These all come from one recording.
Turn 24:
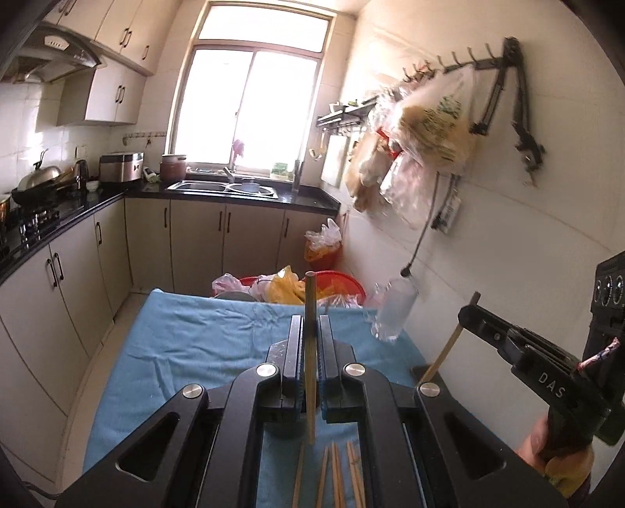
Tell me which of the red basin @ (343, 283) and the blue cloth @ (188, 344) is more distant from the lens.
The red basin, by depth.
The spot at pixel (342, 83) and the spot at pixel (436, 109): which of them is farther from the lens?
Farther: the spot at pixel (342, 83)
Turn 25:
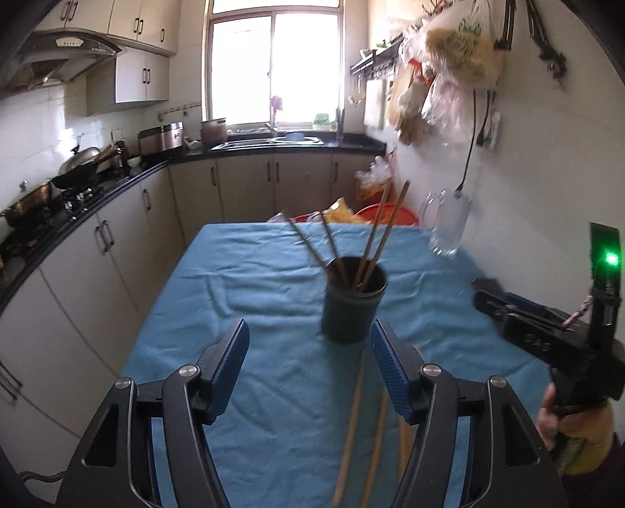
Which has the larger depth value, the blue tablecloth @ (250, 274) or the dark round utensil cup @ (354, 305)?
The blue tablecloth sits farther back.
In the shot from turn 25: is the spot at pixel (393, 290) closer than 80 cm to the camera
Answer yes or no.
yes
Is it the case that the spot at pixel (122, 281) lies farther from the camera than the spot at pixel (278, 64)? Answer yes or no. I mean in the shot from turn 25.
no
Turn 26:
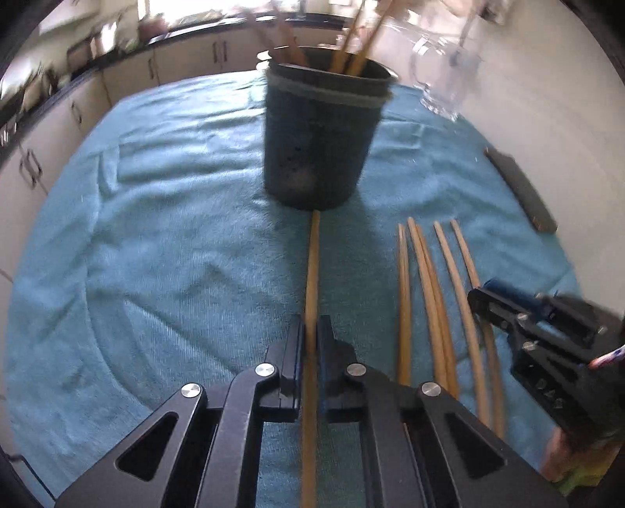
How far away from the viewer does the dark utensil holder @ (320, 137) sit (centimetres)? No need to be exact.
I'd estimate 12 cm.
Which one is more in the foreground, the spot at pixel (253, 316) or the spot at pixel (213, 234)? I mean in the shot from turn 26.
Should be the spot at pixel (253, 316).
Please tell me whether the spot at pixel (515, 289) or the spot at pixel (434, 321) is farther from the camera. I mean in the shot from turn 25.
Farther: the spot at pixel (515, 289)
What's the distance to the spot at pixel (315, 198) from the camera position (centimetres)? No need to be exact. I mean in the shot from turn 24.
The depth is 173 cm.
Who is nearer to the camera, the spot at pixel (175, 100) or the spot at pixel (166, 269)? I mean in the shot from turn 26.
It's the spot at pixel (166, 269).
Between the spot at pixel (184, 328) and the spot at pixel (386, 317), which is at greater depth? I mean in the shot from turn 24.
The spot at pixel (386, 317) is further away.
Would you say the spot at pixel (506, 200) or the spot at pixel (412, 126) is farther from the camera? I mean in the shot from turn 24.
The spot at pixel (412, 126) is the farther one.
